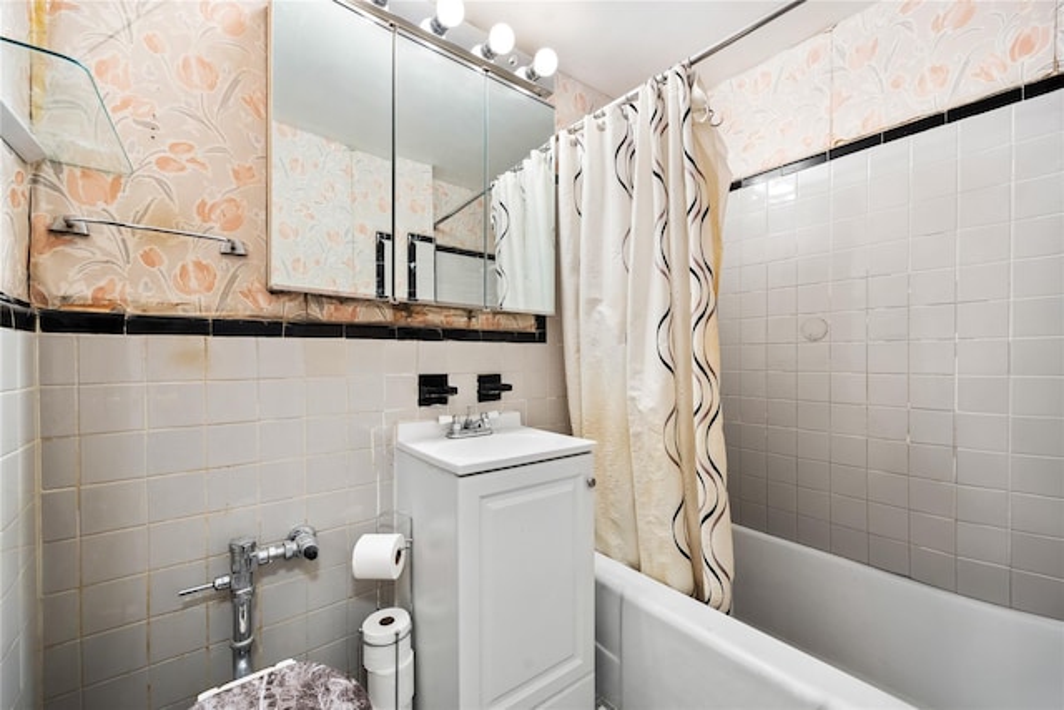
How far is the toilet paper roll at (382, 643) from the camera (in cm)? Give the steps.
Edges: (386, 608), (386, 670)
Physical span ≈ 15.1 cm
Apparent span = 670 - 608 = 62 px
Focal length ≈ 420 px
Distance from the camera = focal length · physical span / apparent span = 420 · 15.1 / 62 = 102.3 cm
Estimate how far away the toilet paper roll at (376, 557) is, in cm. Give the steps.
Edges: (351, 556), (406, 556)
Physical span ≈ 13.3 cm
Apparent span = 406 - 351 = 55 px
Distance from the camera = focal length · physical span / apparent span = 420 · 13.3 / 55 = 101.6 cm
